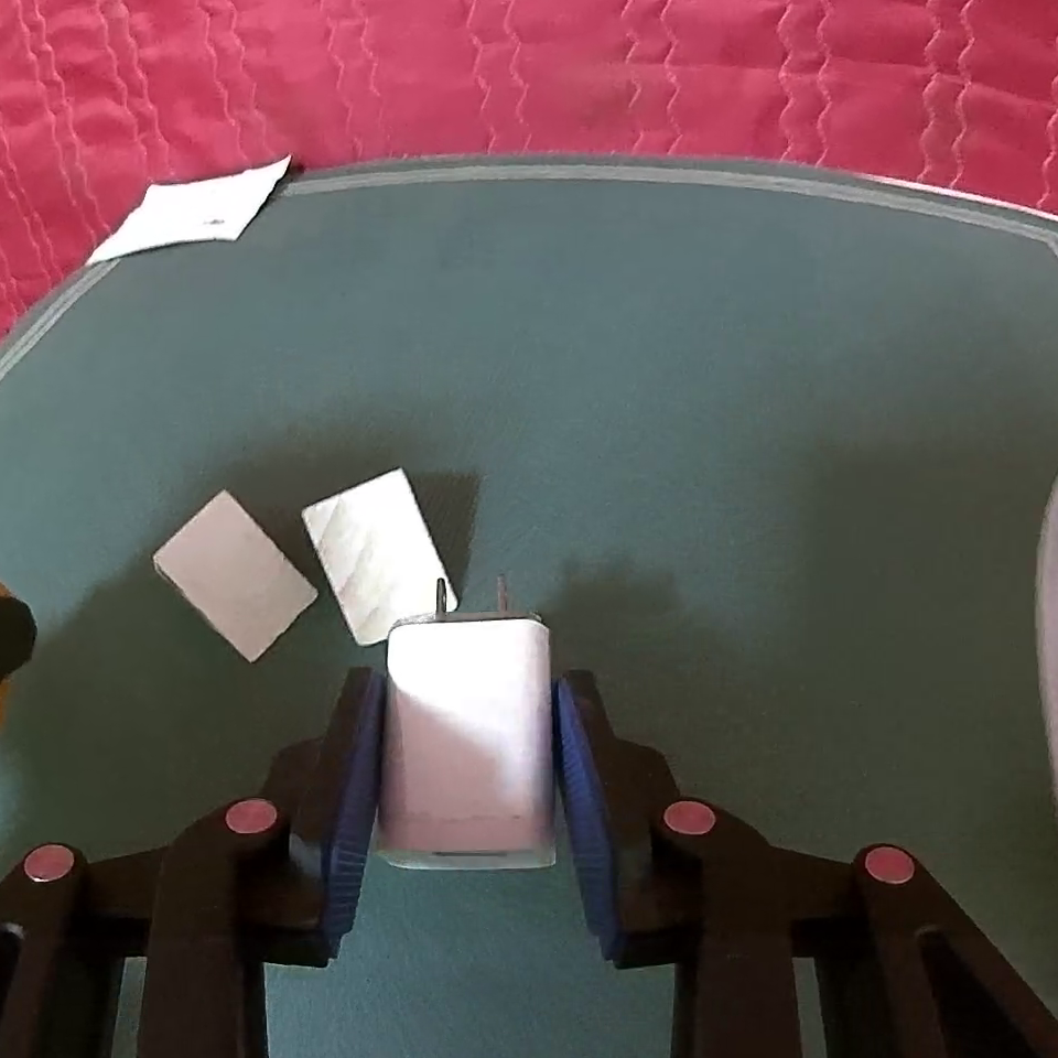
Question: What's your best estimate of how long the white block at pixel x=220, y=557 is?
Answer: 4.2 cm

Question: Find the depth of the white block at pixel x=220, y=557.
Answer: 18.4 cm

